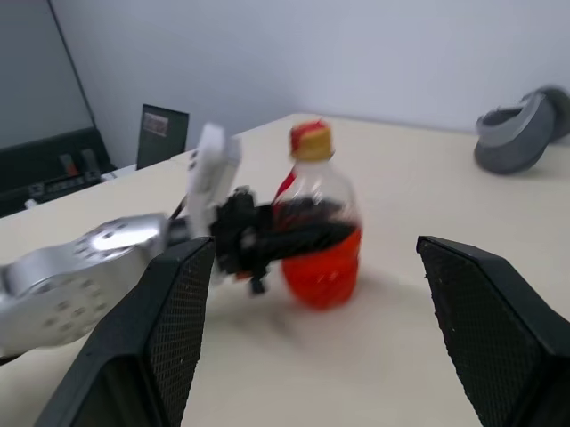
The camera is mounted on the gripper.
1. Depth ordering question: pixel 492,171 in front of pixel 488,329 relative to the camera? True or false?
false
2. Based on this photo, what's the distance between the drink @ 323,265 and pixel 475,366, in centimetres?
approximately 20.0cm
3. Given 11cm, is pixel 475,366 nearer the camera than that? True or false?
true
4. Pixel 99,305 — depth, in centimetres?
approximately 24.2cm
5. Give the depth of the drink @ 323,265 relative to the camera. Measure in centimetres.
approximately 27.4cm
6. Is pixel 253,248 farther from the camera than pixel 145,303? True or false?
true
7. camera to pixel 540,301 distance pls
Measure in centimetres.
approximately 6.5cm
